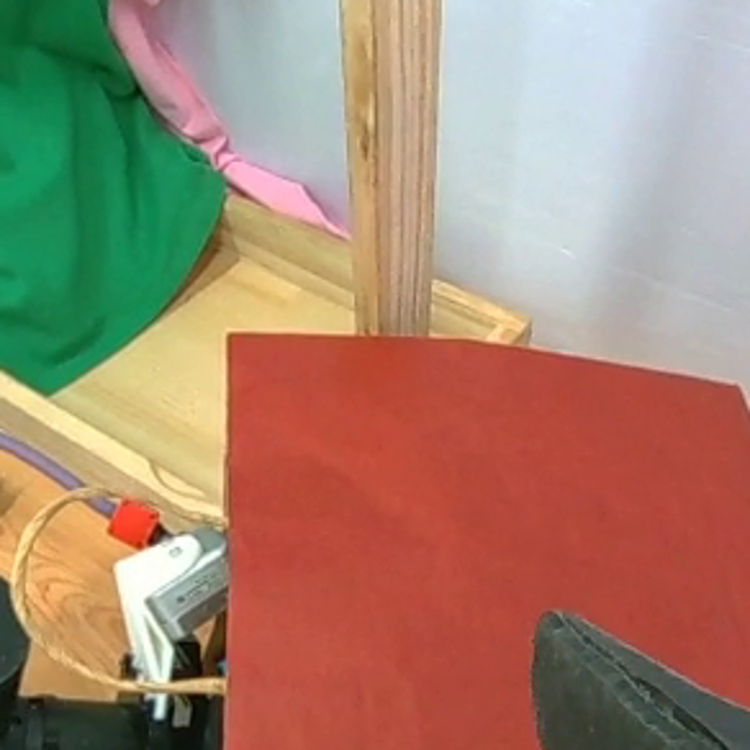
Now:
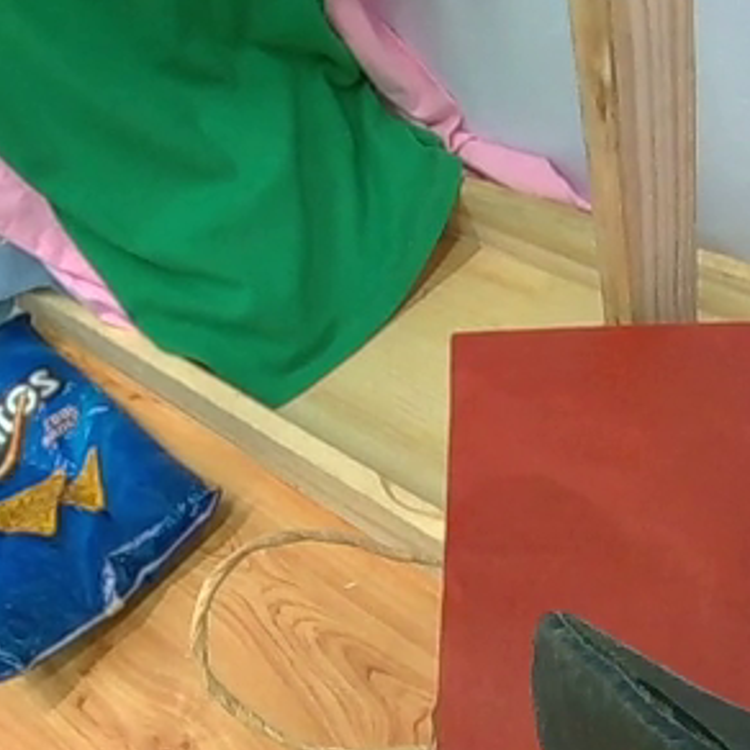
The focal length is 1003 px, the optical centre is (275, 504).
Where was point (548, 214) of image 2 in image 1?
[302, 235]
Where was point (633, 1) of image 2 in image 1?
[393, 65]
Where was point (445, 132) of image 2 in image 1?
[211, 150]
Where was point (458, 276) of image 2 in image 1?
[218, 284]
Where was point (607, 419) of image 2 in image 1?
[359, 412]
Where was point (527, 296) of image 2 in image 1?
[281, 307]
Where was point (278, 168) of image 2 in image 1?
[55, 167]
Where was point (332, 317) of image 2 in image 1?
[101, 313]
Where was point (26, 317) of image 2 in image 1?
out of view
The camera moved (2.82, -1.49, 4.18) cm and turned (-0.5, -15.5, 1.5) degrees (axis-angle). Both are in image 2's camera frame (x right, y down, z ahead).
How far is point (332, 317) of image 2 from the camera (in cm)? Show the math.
In image 1: (101, 313)
Lens distortion: small
With the camera's turn undone = (101, 313) rotated by (0.5, 15.5, -1.5) degrees = (369, 307)
Disparity in x = 369 - 332 = 37 px
Pixels from centre = 369 - 275 = 94 px
Depth = (focal length · move right - pixels from centre · move ahead) / disparity = (1003 · 2.82 - 94 · 4.18) / 37 = (2828.46 - 392.92) / 37 = 2435.54 / 37 = 65.8 cm
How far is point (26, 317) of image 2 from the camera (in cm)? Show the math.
In image 1: out of view, so can't triangulate
Depth by eye ≈ 79.3 cm
